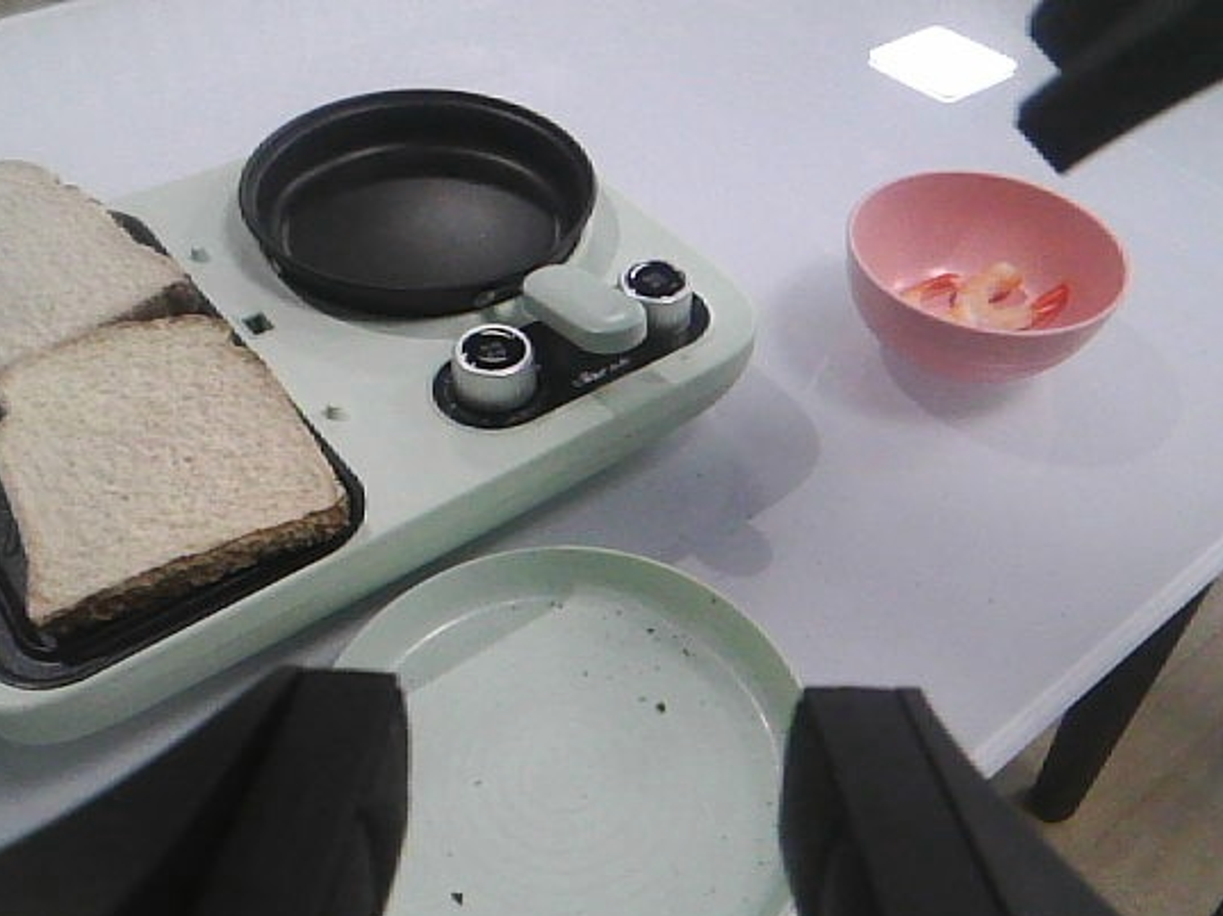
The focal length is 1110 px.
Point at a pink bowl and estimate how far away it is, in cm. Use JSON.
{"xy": [953, 222], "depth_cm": 59.8}
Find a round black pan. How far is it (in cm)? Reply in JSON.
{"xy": [390, 203], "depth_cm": 55.7}
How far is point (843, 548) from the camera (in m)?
0.492
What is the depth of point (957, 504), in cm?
51.2
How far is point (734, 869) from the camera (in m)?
0.387
